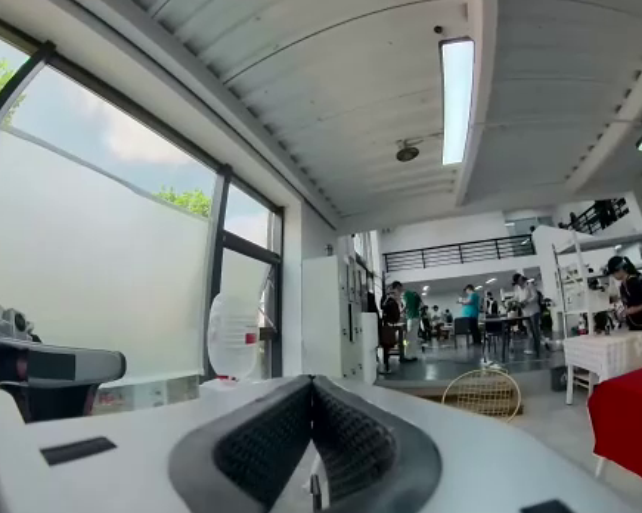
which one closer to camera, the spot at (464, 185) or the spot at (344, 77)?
the spot at (344, 77)
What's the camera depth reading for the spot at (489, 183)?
2.59 m
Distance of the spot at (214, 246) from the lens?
1.67 m
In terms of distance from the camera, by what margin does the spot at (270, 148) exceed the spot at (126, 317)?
0.89 m
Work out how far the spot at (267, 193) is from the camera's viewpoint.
2.42 m
